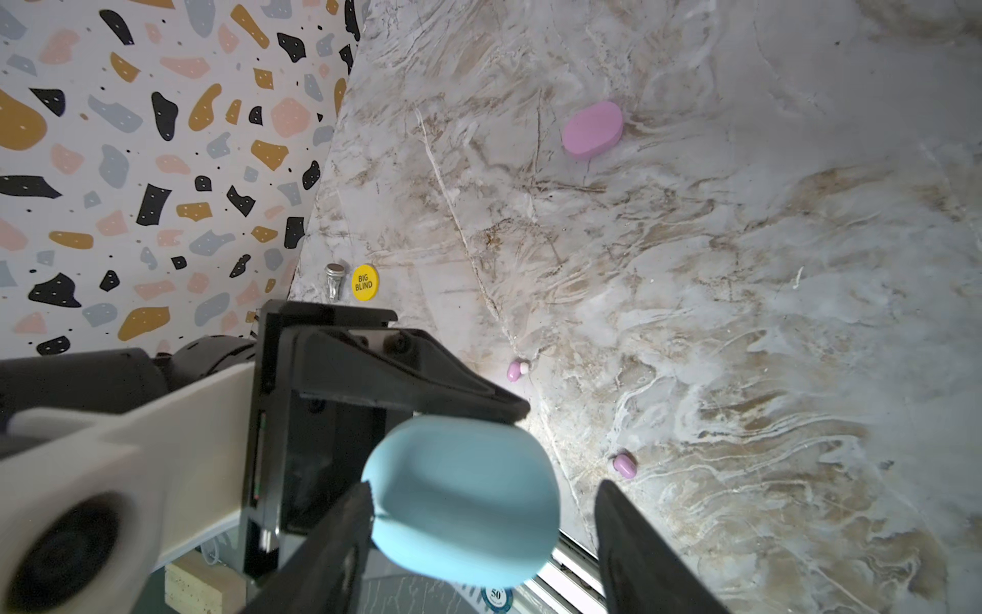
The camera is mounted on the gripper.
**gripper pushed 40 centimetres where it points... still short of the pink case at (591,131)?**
no

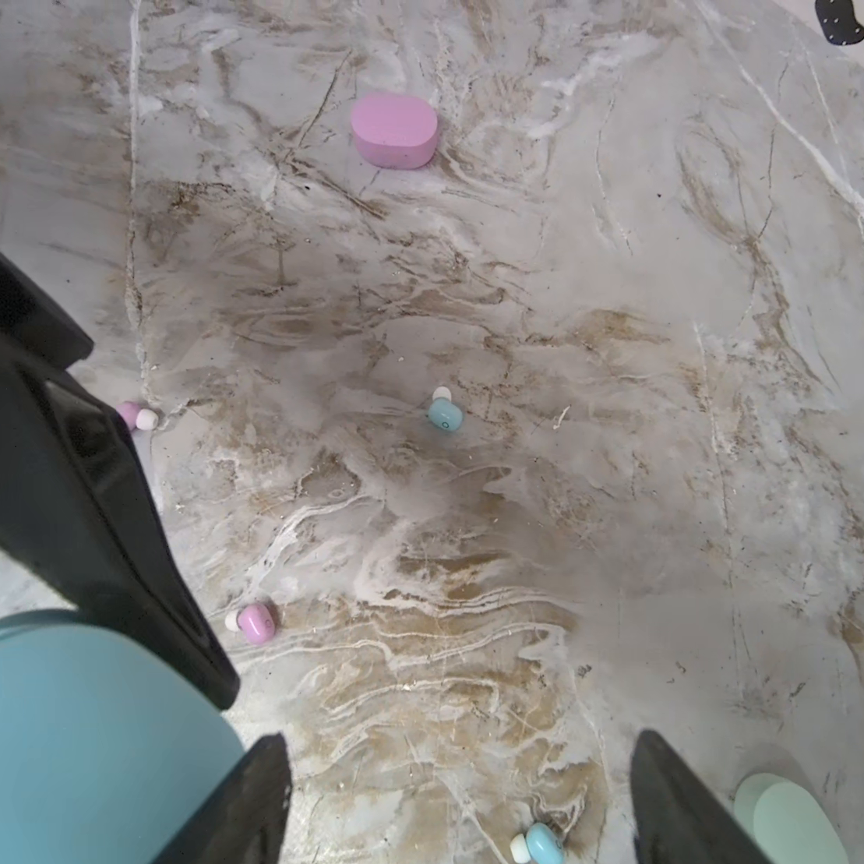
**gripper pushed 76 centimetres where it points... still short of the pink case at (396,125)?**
no

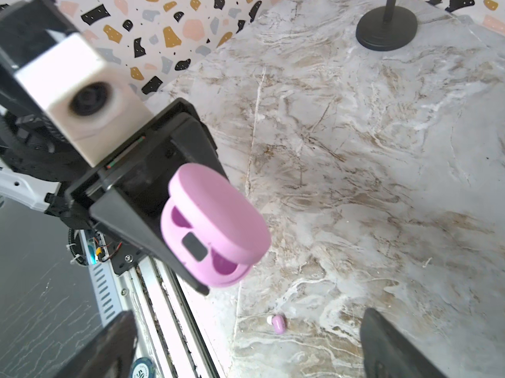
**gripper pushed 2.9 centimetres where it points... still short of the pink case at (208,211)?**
yes

